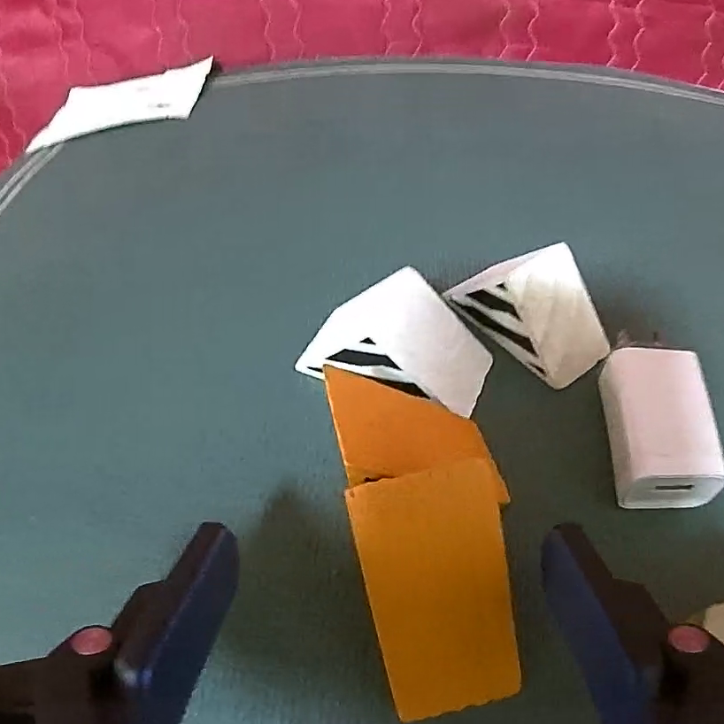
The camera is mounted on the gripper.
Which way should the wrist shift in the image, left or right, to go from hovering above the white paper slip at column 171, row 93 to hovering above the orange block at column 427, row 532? Right.
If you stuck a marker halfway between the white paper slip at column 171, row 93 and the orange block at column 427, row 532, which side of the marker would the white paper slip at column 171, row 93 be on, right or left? Left.
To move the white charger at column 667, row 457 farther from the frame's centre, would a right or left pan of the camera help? Left.
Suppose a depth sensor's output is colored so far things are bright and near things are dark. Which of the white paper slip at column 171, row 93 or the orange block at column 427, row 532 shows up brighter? The white paper slip.
